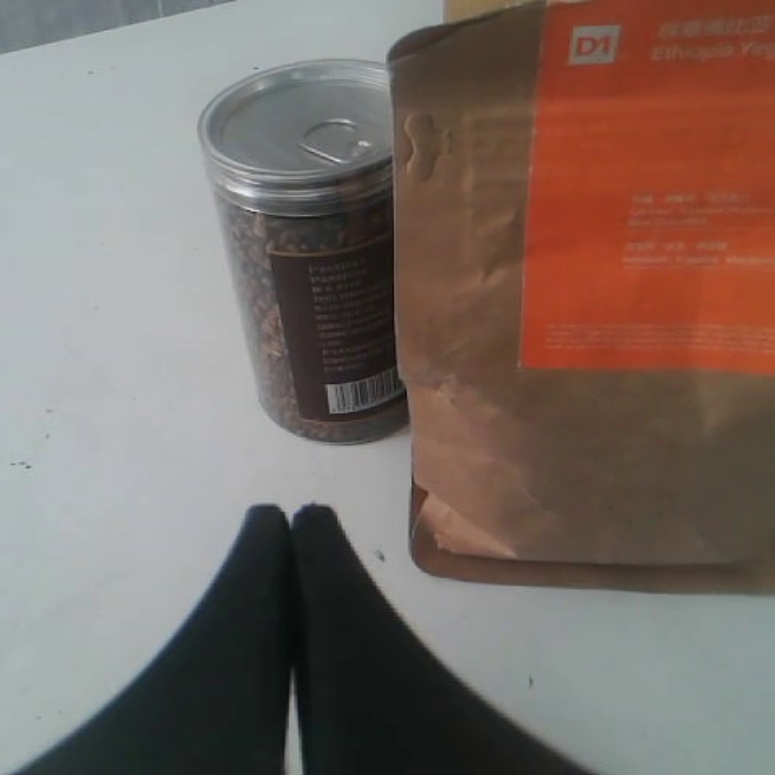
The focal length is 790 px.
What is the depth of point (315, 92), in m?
0.256
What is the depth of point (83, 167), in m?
0.507
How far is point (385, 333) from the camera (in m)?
0.271
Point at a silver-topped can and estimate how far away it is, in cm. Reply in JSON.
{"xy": [305, 242], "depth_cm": 23.9}
